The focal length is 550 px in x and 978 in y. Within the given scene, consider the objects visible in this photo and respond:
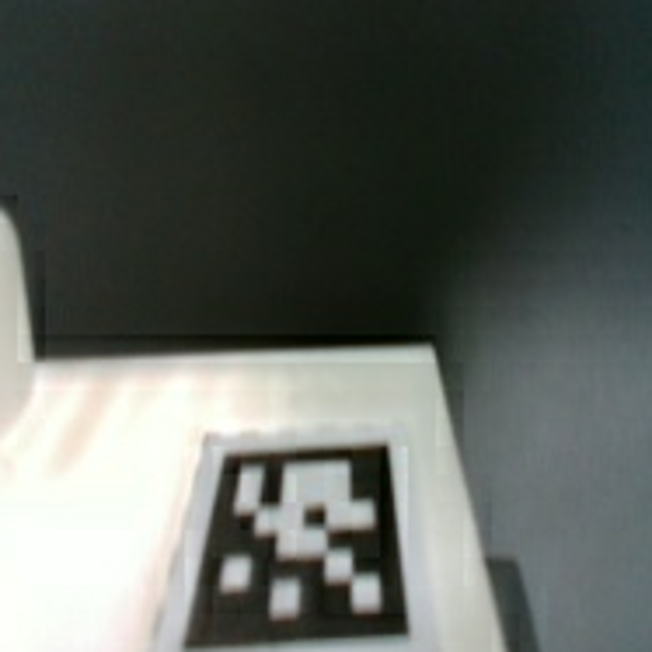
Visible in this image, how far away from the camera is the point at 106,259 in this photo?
8.7 centimetres

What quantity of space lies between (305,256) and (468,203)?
2.7 cm

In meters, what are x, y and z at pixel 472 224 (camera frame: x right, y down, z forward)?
(0.023, -0.009, 0.087)

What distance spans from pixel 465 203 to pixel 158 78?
0.048 meters

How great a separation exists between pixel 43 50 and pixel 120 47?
1.1 cm

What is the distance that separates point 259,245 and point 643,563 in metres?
0.078

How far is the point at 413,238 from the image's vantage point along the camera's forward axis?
0.286ft

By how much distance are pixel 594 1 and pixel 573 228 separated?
2.0 centimetres

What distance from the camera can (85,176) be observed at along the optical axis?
8.4cm

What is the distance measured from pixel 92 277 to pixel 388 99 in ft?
0.158

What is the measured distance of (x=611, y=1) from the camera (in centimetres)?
8.0

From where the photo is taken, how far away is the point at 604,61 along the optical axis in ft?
0.269

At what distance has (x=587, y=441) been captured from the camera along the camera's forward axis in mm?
95

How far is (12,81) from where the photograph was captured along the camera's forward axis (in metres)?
0.082

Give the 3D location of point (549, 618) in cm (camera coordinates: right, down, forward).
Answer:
(4.2, 3.1, 10.2)

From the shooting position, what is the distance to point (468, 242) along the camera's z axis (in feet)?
0.287

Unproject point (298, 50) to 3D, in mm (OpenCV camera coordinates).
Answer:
(-4, -23, 81)

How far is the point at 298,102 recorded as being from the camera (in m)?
0.083
